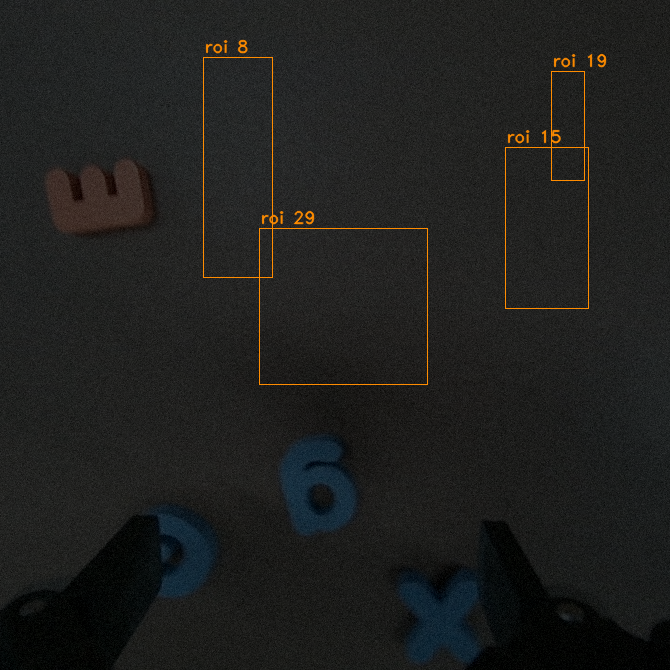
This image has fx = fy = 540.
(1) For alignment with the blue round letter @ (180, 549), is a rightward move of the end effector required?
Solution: No
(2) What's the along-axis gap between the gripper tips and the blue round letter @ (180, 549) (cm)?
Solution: 3.1
